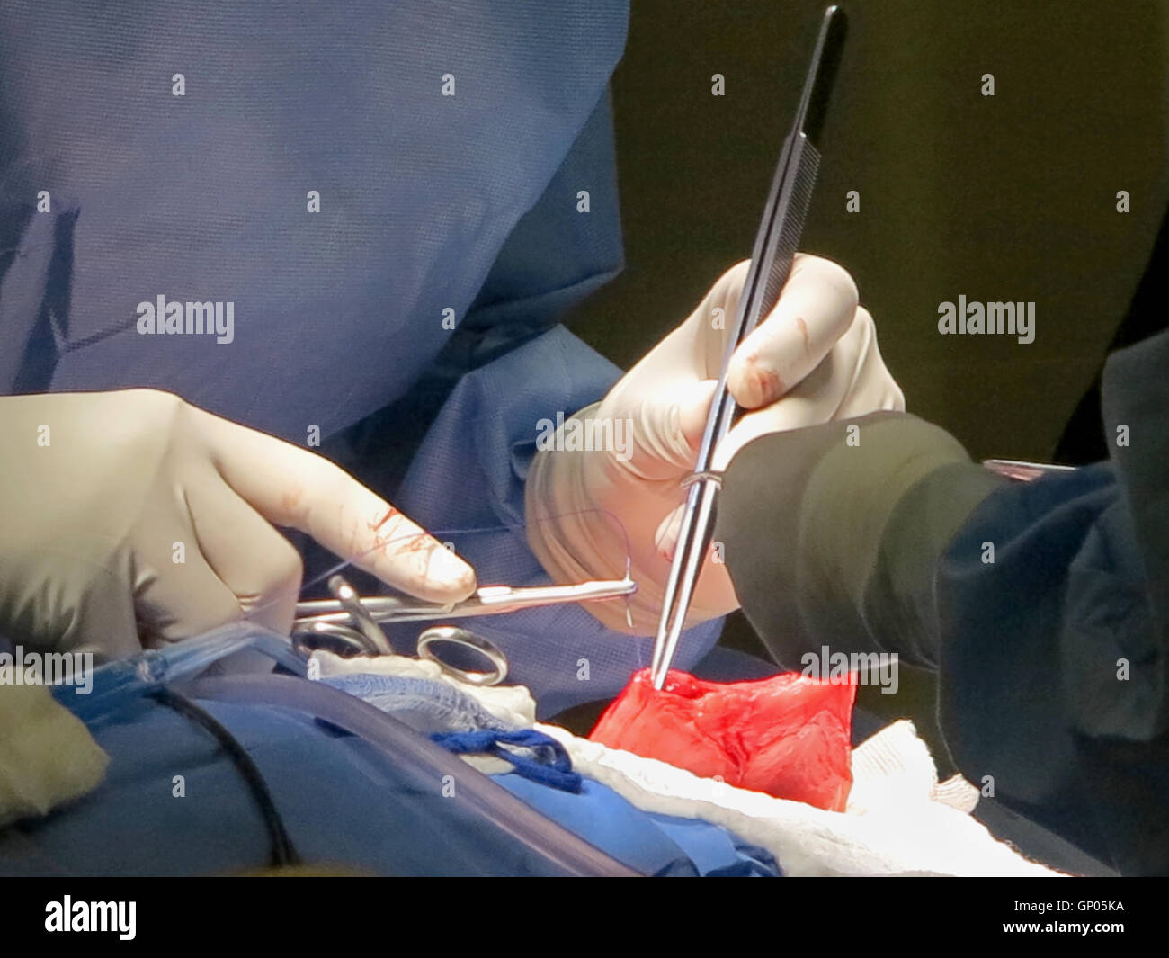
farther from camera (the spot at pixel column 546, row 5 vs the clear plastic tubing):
spot at pixel column 546, row 5
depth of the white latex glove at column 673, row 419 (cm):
50.0
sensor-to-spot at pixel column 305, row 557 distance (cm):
48.5
